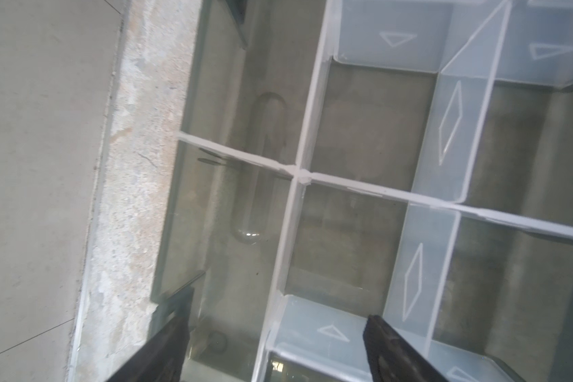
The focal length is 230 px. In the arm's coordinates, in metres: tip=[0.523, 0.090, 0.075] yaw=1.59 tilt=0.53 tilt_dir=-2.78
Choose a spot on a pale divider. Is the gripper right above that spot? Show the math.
Pale divider: pixel (292, 234)
Going straight down, the gripper lands at: (295, 275)
Offset right in the image: about -0.002 m
Offset up in the image: about 0.026 m
Image right, in the arm's axes = (cos(yaw), sin(yaw)) = (cos(1.59), sin(1.59)) = (-0.019, 1.000)
Image up, in the arm's axes = (-sin(yaw), cos(yaw)) = (-1.000, -0.019)
Move = offset right * image right + offset up * image up = -0.002 * (-0.019, 1.000) + 0.026 * (-1.000, -0.019) = (-0.026, -0.002) m
Target = tip + move = (0.523, 0.090) + (-0.026, -0.002) = (0.497, 0.088) m
Length of the move = sqrt((-0.026)^2 + (-0.002)^2) = 0.026 m
Lined up (within 0.02 m)? 0.026 >= 0.02, so no
